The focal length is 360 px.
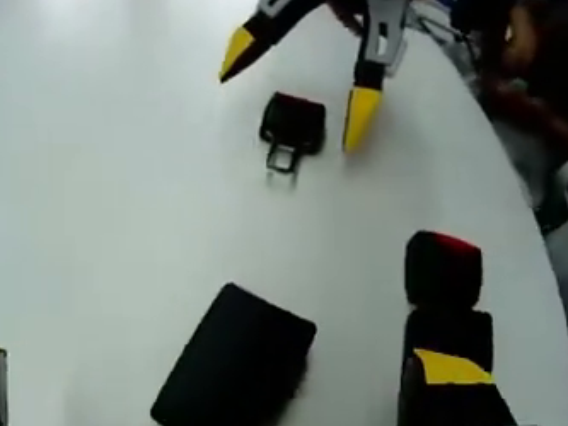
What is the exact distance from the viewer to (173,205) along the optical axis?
23.3cm

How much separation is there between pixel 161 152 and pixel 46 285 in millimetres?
135

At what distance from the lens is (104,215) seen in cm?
21.5

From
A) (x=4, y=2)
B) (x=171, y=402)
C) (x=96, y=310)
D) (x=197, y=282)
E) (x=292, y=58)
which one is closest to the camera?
(x=171, y=402)

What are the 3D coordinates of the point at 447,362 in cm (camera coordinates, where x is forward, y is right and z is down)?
(9.7, 5.2, 4.6)

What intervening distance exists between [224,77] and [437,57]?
0.432 meters

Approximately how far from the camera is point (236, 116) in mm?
312

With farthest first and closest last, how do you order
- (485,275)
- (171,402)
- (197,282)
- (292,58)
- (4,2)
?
(4,2) → (292,58) → (485,275) → (197,282) → (171,402)

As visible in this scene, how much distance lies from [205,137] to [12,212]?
16.3cm

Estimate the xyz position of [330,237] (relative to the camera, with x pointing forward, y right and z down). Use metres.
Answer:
(0.242, 0.031, 0.017)

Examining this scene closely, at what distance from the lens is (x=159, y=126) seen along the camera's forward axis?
0.932 ft

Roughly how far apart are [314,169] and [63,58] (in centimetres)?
32.1

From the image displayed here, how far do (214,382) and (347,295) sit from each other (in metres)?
0.102

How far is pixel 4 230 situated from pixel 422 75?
0.520 m

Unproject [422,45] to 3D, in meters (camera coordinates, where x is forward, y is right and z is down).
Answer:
(0.569, 0.263, -0.287)

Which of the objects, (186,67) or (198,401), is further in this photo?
(186,67)

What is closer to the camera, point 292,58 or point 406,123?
point 406,123

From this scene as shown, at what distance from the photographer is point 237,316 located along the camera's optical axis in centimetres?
16.0

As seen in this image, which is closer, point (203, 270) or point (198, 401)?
point (198, 401)

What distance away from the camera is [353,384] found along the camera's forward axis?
180 mm

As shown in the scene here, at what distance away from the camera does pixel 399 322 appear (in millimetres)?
210

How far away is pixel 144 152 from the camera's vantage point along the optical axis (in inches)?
10.25

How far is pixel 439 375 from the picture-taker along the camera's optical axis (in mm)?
90
